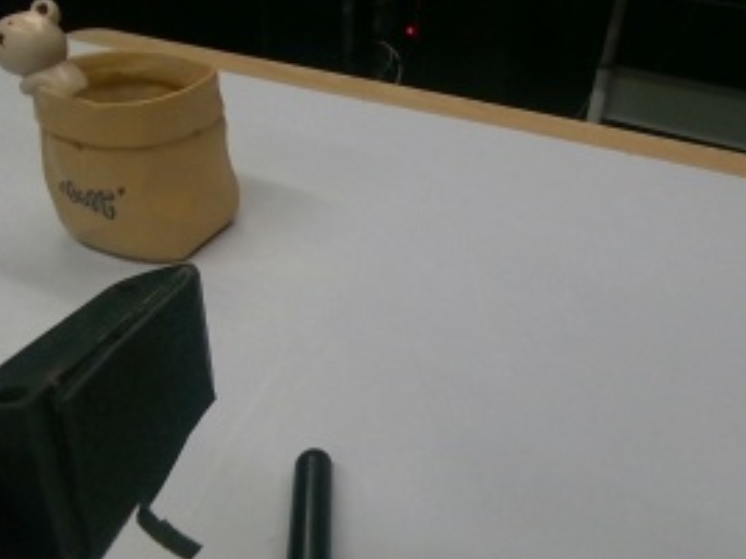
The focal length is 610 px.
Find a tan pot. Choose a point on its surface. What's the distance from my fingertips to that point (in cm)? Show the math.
Where the fingertips would meet: at (487, 309), depth ≈ 11.2 cm
Tan pot: at (143, 184), depth ≈ 25.4 cm
Forward = object depth − fingertip depth = 25.4 − 11.2 = 14.2 cm
Right of the fingertips ≈ -13.3 cm
Down from the fingertips ≈ -4.4 cm
Total distance = √(forward² + right² + down²) = √(14.2² + (-13.3)² + (-4.4)²) = 19.9 cm
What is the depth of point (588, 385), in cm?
22.8
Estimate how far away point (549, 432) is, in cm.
20.9
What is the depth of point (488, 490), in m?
0.19
